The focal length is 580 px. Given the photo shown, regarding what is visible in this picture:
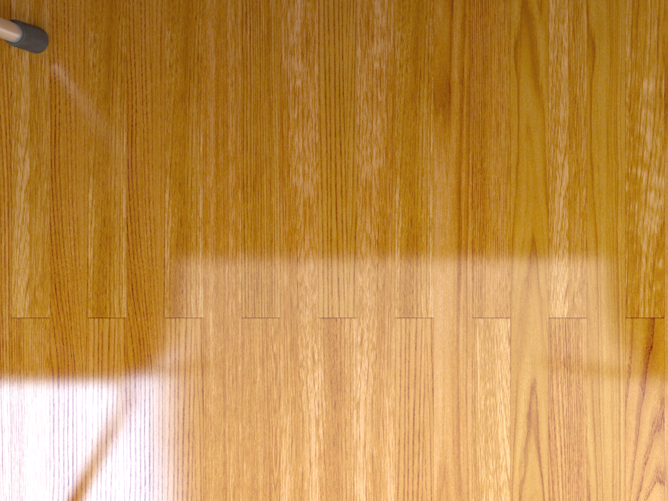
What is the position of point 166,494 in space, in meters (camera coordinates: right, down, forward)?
(-0.11, 0.17, 0.39)

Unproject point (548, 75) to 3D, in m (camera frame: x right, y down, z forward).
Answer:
(0.15, -0.12, 0.39)

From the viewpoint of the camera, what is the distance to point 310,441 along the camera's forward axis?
15.5 inches

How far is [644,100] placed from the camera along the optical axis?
393 millimetres

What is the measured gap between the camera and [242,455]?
1.29 feet

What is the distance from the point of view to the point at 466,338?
392 millimetres

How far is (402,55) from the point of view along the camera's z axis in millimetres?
393

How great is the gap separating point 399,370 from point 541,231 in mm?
134

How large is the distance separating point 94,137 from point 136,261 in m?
0.09

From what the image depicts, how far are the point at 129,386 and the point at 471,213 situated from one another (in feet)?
0.86

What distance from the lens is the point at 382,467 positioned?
393 millimetres

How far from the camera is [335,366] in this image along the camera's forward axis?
393mm

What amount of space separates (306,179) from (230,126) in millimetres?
63

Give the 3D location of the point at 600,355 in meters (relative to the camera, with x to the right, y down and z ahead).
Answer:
(0.18, 0.07, 0.39)

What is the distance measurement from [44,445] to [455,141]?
1.14 feet

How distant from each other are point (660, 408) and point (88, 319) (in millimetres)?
393

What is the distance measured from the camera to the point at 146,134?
39 cm

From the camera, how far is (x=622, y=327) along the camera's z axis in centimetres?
39
